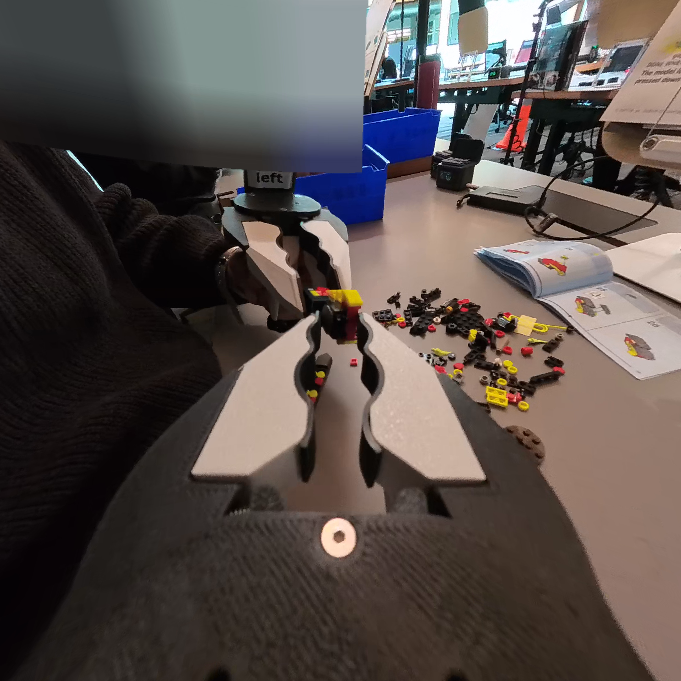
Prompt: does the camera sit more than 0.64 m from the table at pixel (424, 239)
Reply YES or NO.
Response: NO

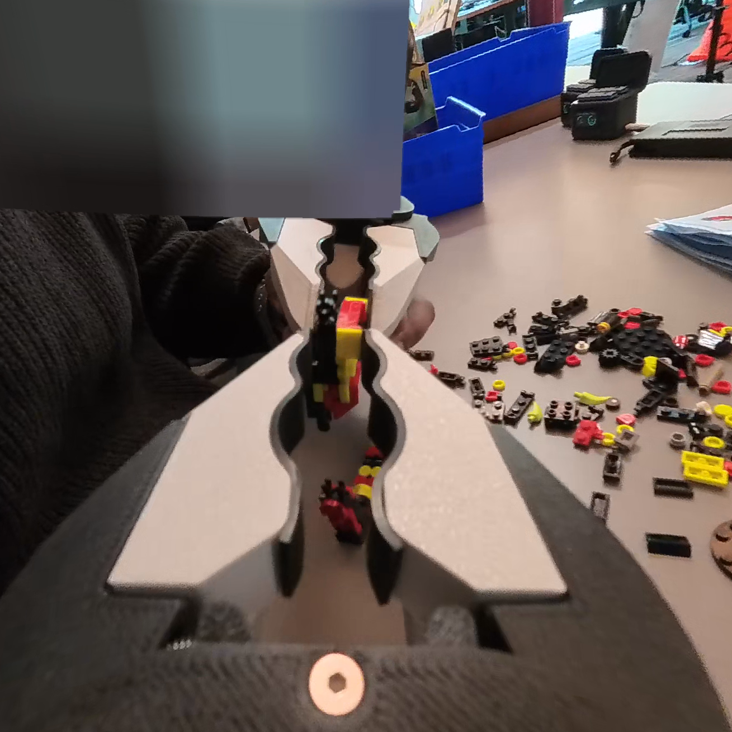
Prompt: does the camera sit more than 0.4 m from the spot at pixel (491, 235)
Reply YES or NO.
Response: YES

